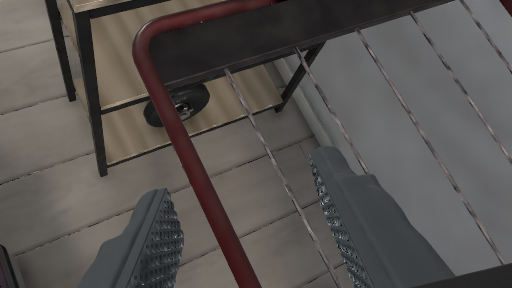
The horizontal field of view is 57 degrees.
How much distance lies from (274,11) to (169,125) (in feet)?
0.529

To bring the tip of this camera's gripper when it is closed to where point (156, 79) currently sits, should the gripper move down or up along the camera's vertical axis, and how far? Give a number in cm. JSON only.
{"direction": "up", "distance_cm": 7.4}

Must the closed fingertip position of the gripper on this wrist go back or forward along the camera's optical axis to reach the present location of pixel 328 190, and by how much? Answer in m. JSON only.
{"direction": "back", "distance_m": 0.044}

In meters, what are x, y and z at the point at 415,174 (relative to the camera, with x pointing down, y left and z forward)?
(0.074, -0.385, 1.134)

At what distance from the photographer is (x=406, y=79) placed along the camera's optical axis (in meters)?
1.051

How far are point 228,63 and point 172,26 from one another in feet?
0.197

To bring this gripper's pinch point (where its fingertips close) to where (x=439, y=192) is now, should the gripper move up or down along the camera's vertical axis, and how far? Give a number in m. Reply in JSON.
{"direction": "down", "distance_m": 0.091}

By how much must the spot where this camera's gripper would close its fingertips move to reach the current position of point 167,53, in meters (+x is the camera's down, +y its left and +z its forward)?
(-0.099, 0.072, 0.222)

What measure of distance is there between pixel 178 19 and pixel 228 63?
2.37 inches

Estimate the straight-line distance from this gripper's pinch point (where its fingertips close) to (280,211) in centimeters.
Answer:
117.1

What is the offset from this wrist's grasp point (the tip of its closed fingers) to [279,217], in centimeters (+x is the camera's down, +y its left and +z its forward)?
(18.8, -7.1, 114.8)

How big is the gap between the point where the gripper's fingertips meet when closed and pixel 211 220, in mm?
181

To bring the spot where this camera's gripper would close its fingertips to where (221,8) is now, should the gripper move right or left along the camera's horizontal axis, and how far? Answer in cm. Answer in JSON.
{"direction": "left", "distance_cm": 2.8}

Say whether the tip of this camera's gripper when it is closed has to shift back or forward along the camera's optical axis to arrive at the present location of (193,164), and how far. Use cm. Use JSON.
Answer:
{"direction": "forward", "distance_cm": 18.5}

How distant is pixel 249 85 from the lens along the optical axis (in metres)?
1.384

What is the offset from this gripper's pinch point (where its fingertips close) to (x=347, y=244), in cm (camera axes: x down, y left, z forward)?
(0.6, -2.8, -6.2)

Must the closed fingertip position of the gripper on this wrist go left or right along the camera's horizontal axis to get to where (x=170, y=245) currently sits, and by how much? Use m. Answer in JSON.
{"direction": "left", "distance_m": 0.025}

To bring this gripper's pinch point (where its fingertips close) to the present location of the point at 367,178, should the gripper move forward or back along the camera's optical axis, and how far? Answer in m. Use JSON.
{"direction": "back", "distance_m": 0.045}

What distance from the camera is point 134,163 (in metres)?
1.292

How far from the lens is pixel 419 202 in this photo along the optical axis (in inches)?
45.52
